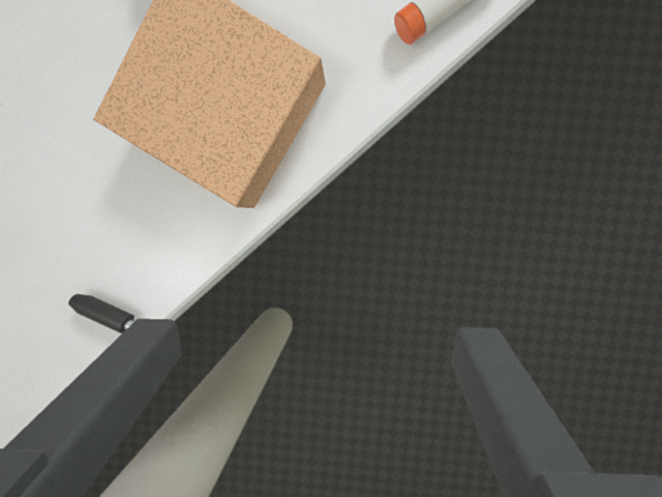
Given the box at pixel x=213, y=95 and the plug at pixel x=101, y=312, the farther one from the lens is the plug.
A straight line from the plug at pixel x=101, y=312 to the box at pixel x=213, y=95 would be 13.4 cm long.
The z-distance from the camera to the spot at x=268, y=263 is 86.5 cm.
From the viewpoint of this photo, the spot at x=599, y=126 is 78.8 cm away.
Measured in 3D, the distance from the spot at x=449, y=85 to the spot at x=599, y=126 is 36.9 cm.
